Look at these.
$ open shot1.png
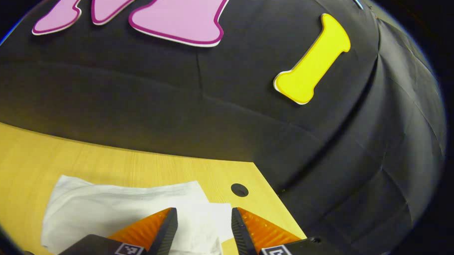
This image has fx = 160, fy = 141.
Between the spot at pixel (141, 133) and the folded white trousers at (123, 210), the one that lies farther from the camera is the spot at pixel (141, 133).
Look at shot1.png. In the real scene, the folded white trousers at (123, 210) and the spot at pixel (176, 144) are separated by 21 cm, point to point.
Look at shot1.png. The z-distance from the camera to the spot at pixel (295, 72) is 30 cm.
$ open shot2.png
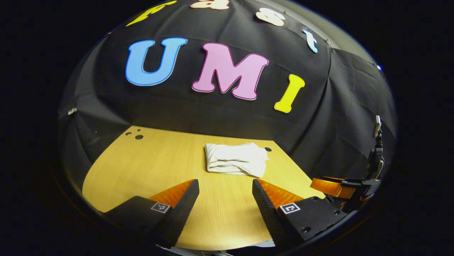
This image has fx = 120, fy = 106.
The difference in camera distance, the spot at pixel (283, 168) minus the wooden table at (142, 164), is 18 cm.
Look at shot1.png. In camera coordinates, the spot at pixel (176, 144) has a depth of 37 cm.
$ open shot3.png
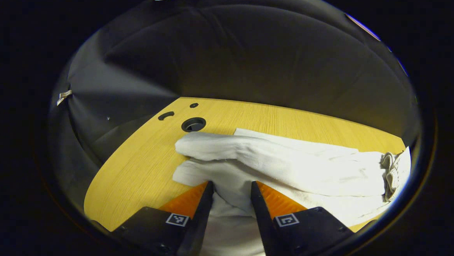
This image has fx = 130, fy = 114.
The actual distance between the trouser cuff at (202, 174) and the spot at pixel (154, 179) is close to 8 cm.
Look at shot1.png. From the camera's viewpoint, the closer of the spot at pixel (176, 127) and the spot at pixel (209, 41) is the spot at pixel (209, 41).
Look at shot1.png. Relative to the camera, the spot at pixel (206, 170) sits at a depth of 42 cm.
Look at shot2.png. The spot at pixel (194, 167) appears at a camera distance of 48 cm.
